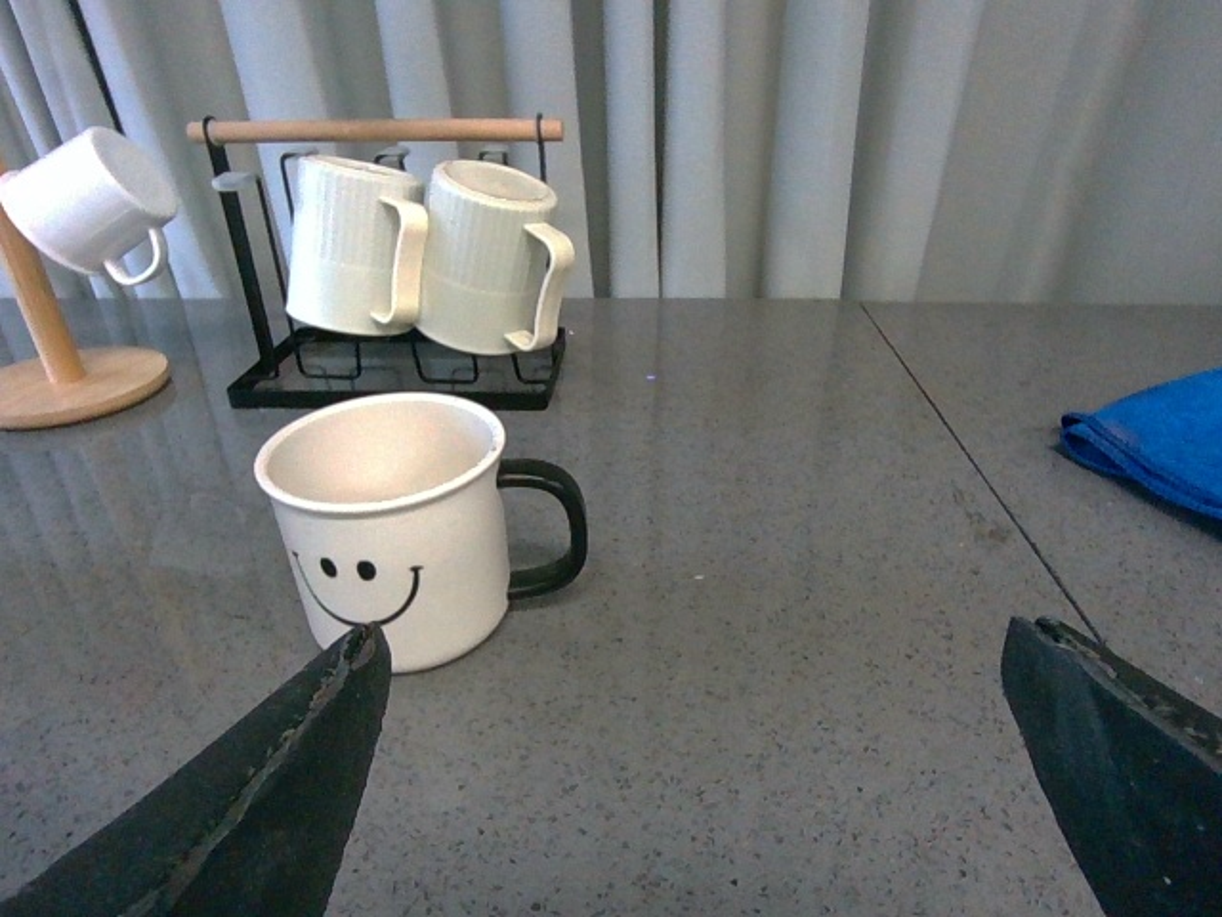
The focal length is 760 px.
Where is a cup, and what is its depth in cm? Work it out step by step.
Pixel: (375, 558)
Edge pixels: (293, 568), (562, 471)
Size in pixels = sqrt((562 - 293)**2 + (568 - 471)**2) = 286 px
Physical size ~ 11.1 cm
Distance = focal length * physical size / size in pixels = 760 * 11.1 / 286 = 29.5 cm
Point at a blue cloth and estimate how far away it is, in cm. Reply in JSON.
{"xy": [1156, 438], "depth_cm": 42.5}
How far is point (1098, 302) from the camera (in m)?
0.728
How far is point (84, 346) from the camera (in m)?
0.645
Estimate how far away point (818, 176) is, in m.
0.678
